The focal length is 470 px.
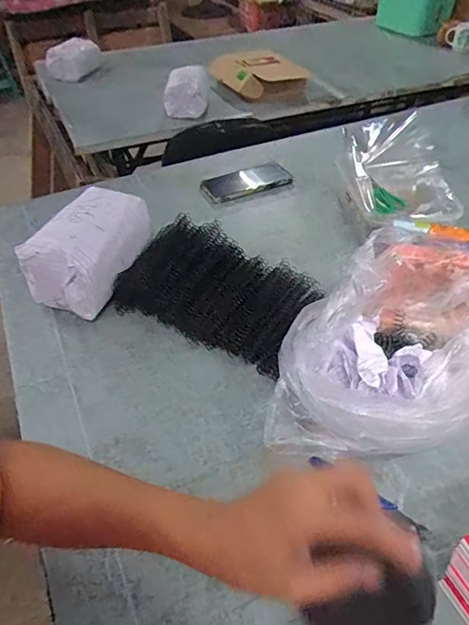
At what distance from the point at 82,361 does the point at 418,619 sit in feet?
1.580

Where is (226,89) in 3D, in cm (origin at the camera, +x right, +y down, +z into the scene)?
(-3.1, -80.4, 170.4)

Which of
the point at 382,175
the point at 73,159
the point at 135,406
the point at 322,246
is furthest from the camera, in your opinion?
the point at 73,159

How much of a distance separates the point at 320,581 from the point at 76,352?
1.529 feet

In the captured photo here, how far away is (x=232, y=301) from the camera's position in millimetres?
659

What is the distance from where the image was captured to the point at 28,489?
1.194ft

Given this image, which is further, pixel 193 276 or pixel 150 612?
pixel 193 276

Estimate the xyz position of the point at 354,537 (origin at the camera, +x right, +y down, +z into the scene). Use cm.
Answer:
(7.0, 13.0, 27.4)

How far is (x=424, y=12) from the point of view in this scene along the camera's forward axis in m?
2.349

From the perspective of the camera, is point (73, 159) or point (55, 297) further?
point (73, 159)

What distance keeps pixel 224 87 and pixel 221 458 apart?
1.531 meters

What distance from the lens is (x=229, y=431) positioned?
539 mm

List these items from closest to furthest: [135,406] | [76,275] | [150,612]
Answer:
[150,612], [135,406], [76,275]

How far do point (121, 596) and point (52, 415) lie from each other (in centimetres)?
24.0

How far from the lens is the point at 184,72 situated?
1.660m

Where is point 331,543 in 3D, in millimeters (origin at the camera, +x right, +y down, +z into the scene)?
(57, 136, 278)

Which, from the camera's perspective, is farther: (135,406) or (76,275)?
(76,275)

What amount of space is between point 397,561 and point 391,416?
18.1cm

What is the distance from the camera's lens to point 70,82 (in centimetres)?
240.6

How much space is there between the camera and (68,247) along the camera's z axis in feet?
2.083

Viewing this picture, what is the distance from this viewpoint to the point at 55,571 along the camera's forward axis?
43.7 cm

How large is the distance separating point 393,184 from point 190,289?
44.6 cm

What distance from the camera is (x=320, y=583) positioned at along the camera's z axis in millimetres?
280
